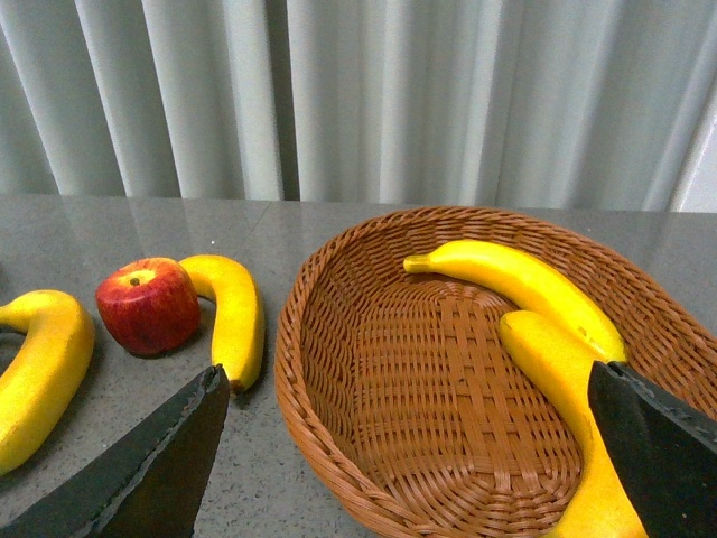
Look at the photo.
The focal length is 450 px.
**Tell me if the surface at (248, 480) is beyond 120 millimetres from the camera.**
Yes.

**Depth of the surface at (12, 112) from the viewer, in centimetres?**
It's roughly 61.9 centimetres from the lens.

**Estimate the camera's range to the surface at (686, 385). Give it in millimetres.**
262 millimetres from the camera.

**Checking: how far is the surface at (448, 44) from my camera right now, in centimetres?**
Somewhere near 55.4 centimetres.

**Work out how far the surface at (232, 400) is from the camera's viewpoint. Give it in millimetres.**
The depth is 302 millimetres.

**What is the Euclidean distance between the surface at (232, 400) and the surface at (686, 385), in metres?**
It comes to 0.284 metres.

